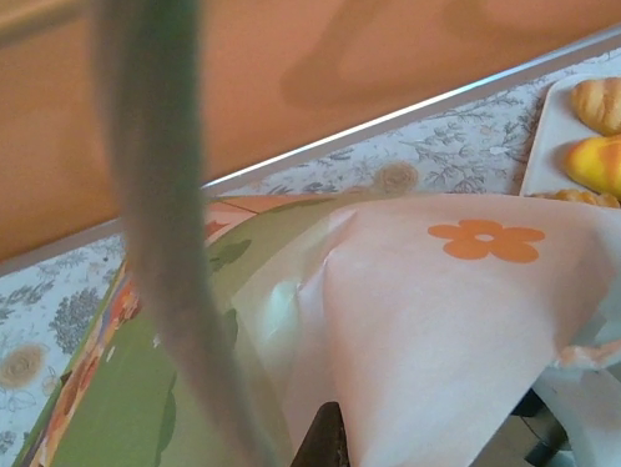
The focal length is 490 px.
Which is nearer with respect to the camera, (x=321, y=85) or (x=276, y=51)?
(x=276, y=51)

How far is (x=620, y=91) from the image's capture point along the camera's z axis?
1.252ft

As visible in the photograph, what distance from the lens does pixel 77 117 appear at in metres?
0.441

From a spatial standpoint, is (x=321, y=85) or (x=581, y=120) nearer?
(x=581, y=120)

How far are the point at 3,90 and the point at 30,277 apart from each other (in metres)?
0.172

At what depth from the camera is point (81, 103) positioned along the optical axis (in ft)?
1.421

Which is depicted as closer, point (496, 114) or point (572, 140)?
point (572, 140)

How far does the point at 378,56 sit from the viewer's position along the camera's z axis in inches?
18.51

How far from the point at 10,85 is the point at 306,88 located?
0.808 feet

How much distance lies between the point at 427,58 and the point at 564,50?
0.481 ft

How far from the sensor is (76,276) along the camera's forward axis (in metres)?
0.462

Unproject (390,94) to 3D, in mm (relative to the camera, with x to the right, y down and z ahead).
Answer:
(83, -142, 501)

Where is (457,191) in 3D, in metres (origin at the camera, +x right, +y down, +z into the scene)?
(0.125, -0.035, 0.411)

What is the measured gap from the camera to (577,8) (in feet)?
1.575

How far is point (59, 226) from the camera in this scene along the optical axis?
51.9 centimetres

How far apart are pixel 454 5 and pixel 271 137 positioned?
0.214 meters

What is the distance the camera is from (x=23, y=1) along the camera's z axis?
1.207ft
